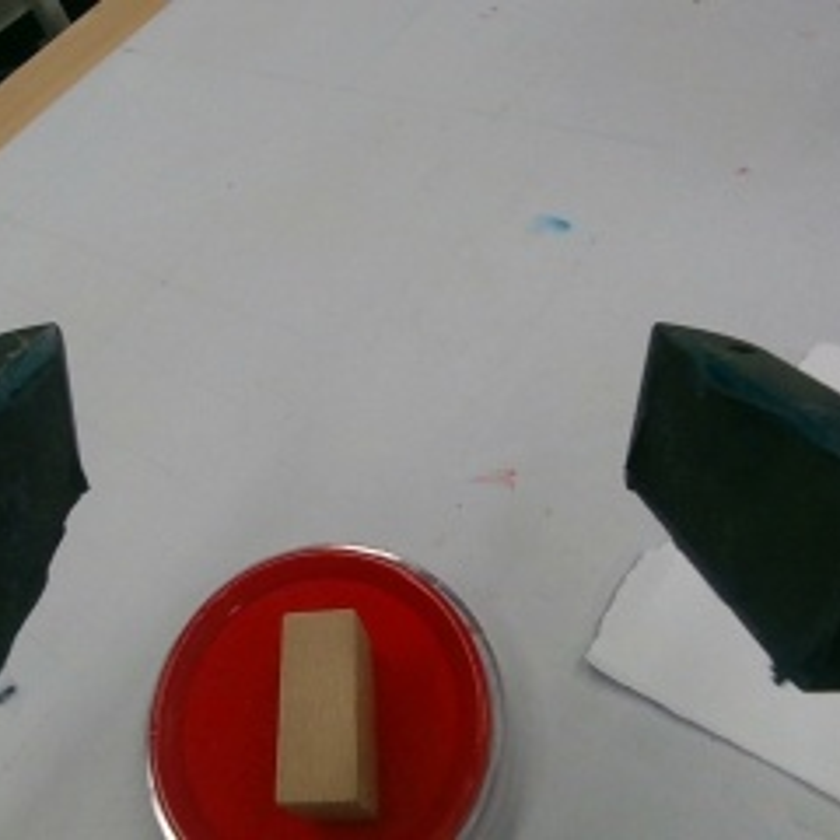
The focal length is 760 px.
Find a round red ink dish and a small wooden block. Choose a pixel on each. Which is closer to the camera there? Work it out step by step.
Round red ink dish: pixel (215, 708), depth ≈ 17.0 cm
Small wooden block: pixel (327, 708), depth ≈ 13.9 cm
Depths: 13.9 < 17.0
Answer: small wooden block
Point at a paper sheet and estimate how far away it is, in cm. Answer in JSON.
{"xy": [827, 736], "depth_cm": 14.9}
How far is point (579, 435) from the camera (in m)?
0.201
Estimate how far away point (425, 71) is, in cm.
31.3
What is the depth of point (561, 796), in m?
0.155
